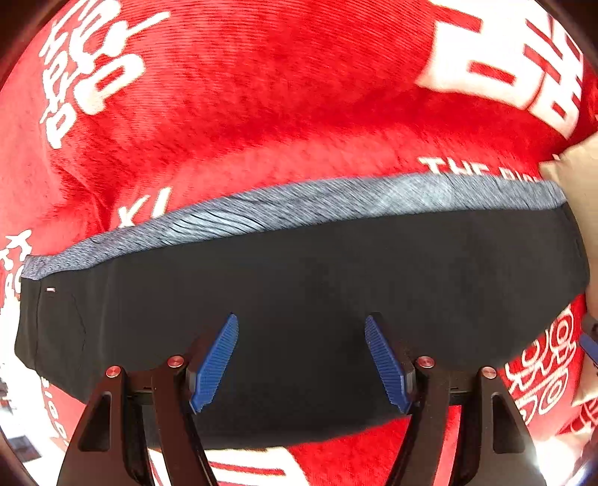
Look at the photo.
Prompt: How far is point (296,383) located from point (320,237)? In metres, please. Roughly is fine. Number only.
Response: 0.10

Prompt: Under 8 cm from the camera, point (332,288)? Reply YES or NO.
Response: NO.

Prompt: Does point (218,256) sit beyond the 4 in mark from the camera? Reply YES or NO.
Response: YES.

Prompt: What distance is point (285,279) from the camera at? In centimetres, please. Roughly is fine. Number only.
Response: 15

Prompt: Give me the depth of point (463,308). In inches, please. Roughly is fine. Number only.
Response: 5

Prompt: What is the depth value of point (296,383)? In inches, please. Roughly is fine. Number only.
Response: 5

